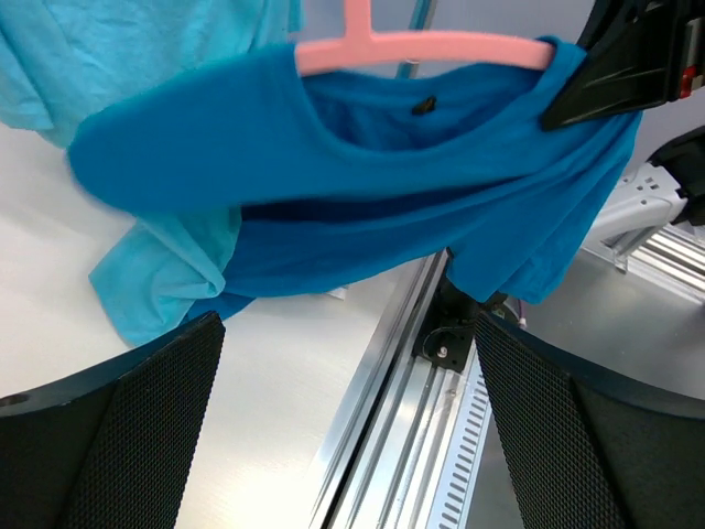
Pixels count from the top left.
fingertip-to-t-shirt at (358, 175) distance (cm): 15.6
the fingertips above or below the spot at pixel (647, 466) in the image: above
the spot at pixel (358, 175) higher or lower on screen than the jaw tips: higher
